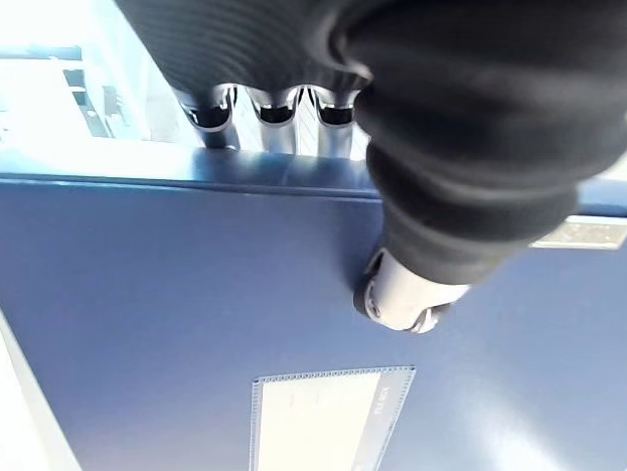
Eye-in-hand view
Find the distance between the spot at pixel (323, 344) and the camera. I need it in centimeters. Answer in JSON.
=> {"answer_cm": 13.7}
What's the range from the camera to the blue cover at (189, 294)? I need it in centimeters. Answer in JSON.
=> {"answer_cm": 12.3}
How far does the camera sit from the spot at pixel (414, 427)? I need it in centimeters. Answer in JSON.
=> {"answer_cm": 17.2}
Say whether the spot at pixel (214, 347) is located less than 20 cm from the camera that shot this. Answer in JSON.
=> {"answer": true}
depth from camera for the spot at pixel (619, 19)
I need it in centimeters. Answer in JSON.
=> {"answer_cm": 3.4}
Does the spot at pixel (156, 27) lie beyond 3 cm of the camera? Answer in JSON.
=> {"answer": true}
